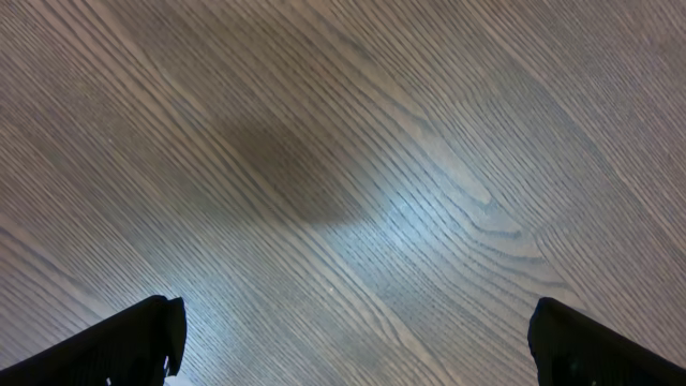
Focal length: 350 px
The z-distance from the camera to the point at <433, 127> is 272 mm.
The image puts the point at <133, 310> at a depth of 84 mm.
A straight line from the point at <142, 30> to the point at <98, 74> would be 46 mm long.
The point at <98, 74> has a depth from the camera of 253 mm.
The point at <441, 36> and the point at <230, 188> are 198 mm apart.
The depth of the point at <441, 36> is 265 mm.
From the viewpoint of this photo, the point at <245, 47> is 257 mm away.
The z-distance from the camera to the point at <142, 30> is 251 mm.
